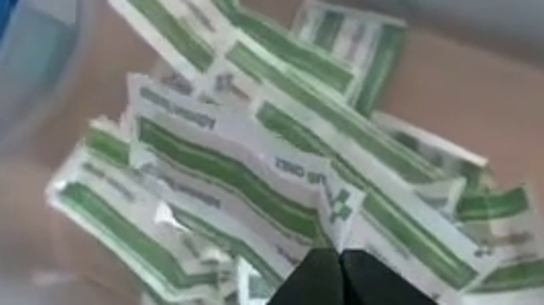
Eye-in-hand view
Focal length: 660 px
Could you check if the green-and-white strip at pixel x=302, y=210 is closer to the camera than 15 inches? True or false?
true
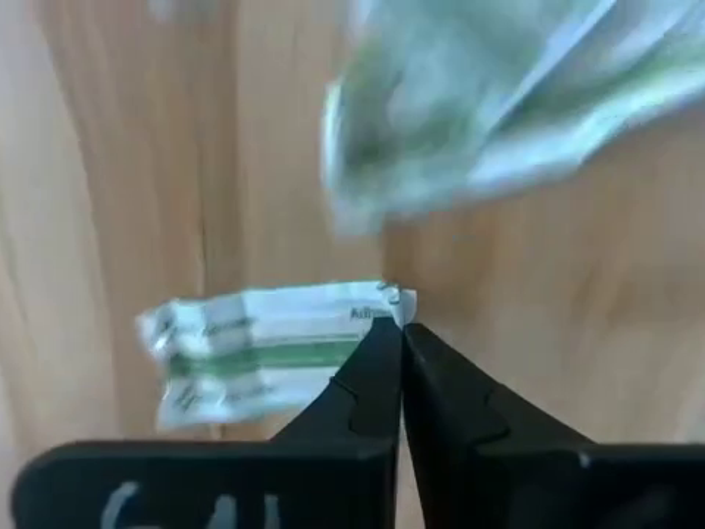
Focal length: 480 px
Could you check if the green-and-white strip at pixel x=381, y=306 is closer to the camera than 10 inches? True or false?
true
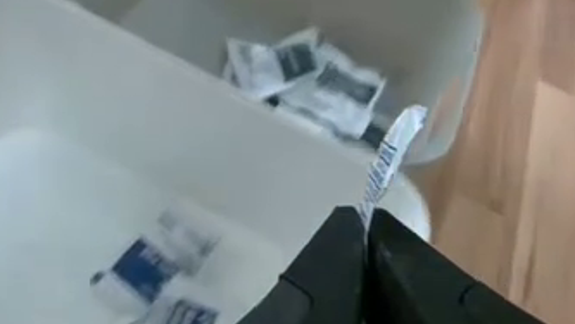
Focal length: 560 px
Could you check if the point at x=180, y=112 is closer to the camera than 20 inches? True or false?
true
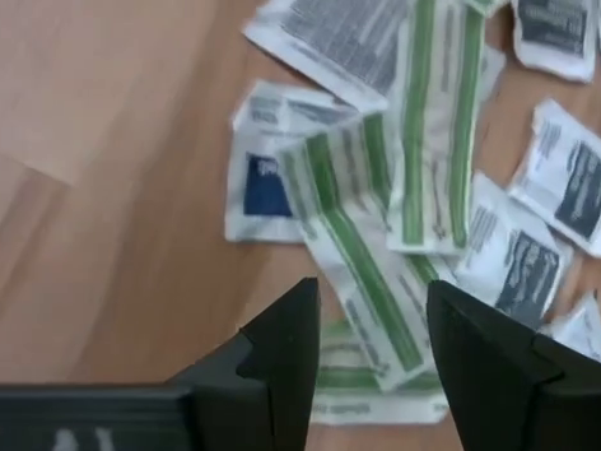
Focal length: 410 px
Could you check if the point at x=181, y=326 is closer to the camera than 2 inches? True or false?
false
